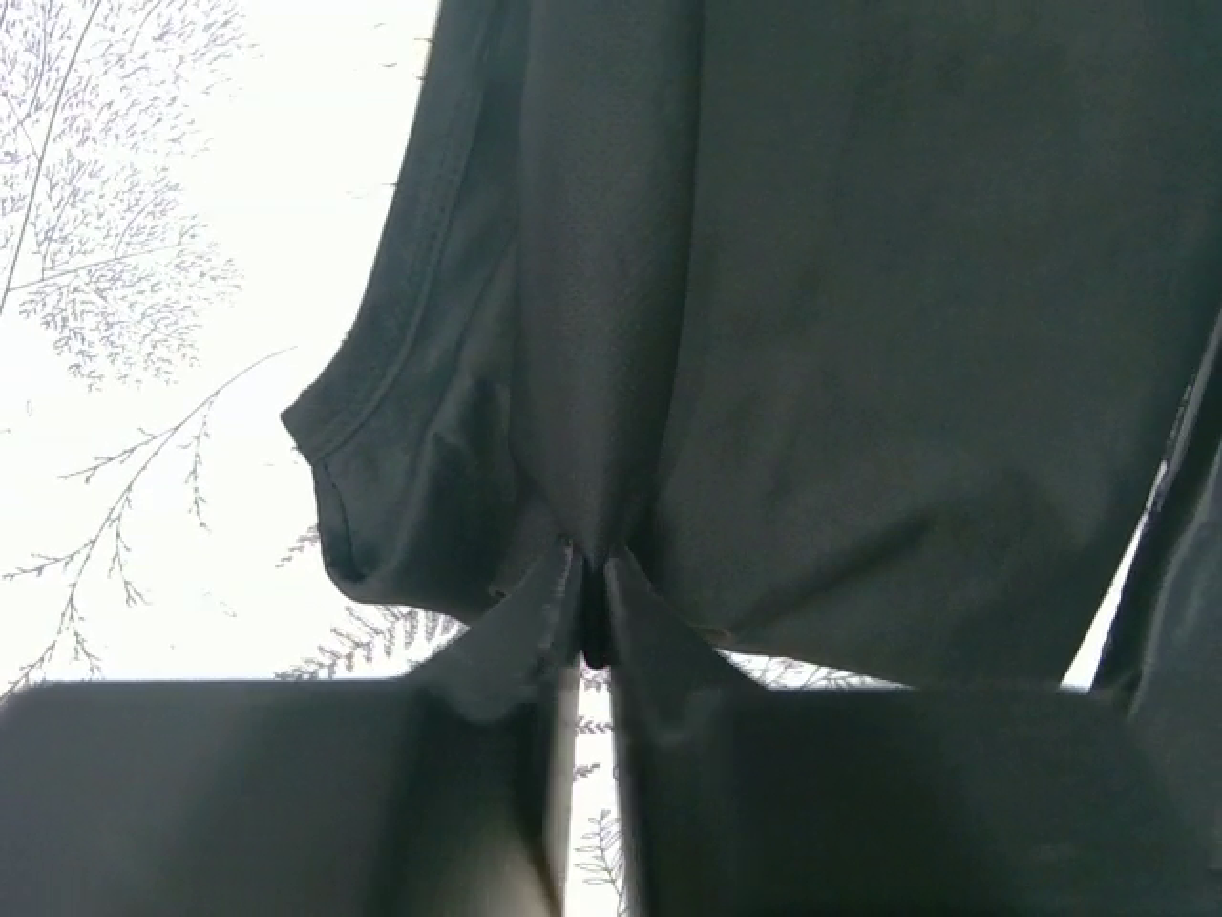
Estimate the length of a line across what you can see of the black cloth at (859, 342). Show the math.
True size ~ 20.3 cm
Edges: (344, 342), (1203, 342)
Size in the image = 1203 - 344 = 859 px
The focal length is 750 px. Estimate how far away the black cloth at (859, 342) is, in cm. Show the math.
Depth = focal length * true size / size in the image = 750 * 20.3 / 859 = 17.7 cm
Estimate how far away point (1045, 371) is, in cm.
17.7
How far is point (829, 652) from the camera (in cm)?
18.1
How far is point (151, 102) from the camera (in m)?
0.164
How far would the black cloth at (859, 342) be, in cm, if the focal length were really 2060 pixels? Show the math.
Depth = focal length * true size / size in the image = 2060 * 20.3 / 859 = 48.7 cm
